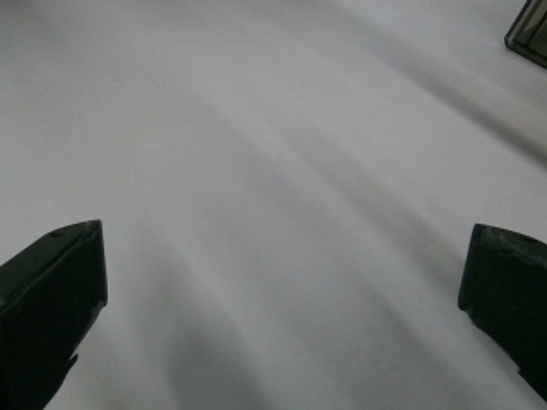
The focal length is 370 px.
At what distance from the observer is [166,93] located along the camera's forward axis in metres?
0.170

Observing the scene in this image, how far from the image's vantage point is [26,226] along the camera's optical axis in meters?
0.133

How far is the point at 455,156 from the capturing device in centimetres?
15.1

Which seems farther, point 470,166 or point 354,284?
point 470,166

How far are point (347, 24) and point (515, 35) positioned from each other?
0.250 feet

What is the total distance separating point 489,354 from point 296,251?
6.3 cm

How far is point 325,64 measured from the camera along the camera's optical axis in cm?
17.9

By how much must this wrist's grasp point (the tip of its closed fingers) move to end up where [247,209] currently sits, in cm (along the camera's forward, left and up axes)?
(2.5, 1.0, 0.5)

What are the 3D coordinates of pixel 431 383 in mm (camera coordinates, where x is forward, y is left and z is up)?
(108, -44, -51)

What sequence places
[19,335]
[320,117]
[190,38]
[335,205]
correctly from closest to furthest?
[19,335], [335,205], [320,117], [190,38]

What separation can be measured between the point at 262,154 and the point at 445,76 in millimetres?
94

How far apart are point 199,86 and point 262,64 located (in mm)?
33

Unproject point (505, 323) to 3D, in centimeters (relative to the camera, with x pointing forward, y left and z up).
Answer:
(7.5, -4.5, -2.3)

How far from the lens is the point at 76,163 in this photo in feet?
0.488

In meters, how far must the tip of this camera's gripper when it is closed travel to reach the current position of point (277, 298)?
0.025

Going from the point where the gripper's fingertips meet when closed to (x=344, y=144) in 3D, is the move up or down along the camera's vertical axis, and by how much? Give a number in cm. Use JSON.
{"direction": "up", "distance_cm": 3.1}

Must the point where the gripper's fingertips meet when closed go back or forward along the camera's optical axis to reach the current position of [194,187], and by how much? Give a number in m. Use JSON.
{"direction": "forward", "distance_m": 0.030}

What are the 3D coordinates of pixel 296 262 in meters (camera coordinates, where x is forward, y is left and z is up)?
(0.127, -0.008, -0.019)

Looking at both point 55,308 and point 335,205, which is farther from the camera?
point 335,205

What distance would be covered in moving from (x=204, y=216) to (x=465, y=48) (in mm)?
150

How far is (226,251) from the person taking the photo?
12.8 centimetres

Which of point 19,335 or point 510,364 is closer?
point 19,335

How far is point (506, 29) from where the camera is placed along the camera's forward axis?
193 millimetres

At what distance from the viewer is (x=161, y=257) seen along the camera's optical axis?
127 millimetres

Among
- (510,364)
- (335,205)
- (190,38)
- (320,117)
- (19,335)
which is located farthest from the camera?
(190,38)

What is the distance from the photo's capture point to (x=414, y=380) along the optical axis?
0.356 feet

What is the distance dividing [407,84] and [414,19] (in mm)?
50
